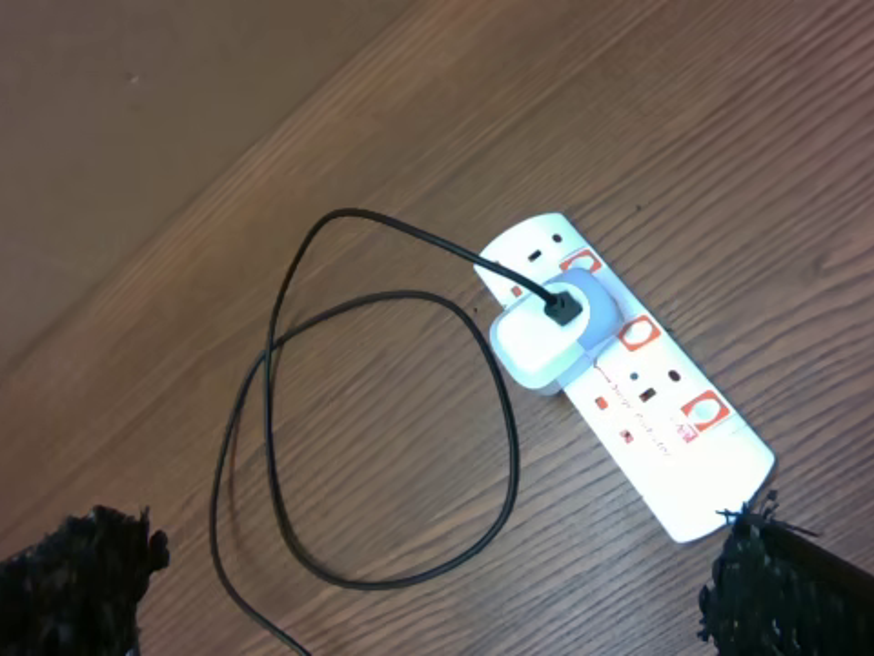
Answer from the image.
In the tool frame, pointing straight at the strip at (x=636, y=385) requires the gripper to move down.
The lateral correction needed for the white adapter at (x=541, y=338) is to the right.
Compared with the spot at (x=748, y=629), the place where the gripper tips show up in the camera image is higher.
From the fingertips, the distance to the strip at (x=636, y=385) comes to 24.9 centimetres.
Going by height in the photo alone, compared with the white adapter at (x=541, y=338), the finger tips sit lower.
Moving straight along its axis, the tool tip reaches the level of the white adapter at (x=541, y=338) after 21.5 centimetres.
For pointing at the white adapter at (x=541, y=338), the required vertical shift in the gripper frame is down.
